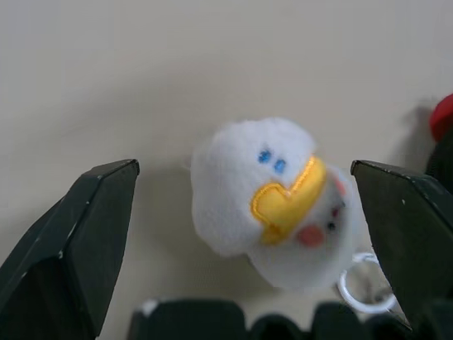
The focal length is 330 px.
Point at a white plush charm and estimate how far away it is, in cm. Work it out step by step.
Pixel: (273, 198)
Edge pixels: (209, 140), (340, 272)
Apparent size = sqrt((340 - 209)^2 + (272 - 140)^2) = 186 px
Physical size ≈ 6.4 cm
Distance from the camera = focal length * physical size / apparent size = 330 * 6.4 / 186 = 11.4 cm
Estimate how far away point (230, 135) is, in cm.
11.8
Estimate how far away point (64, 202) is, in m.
0.071
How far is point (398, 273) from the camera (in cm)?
7.7
